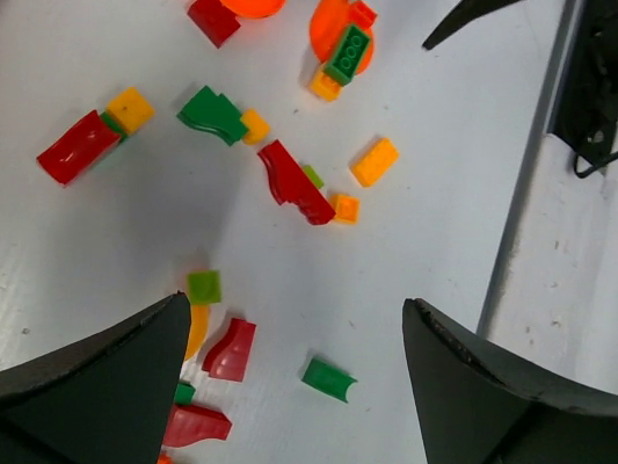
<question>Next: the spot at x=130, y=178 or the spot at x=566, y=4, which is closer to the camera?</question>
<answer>spot at x=130, y=178</answer>
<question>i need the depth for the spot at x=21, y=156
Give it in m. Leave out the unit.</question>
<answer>0.211</answer>
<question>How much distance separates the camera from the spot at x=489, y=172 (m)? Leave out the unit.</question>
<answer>0.353</answer>
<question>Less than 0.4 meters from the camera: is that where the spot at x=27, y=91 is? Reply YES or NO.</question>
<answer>YES</answer>
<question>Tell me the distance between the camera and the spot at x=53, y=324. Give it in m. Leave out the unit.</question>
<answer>0.213</answer>
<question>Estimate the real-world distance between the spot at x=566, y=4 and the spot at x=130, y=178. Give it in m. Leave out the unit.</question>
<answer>0.401</answer>
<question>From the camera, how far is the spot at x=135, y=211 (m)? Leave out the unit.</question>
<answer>0.232</answer>
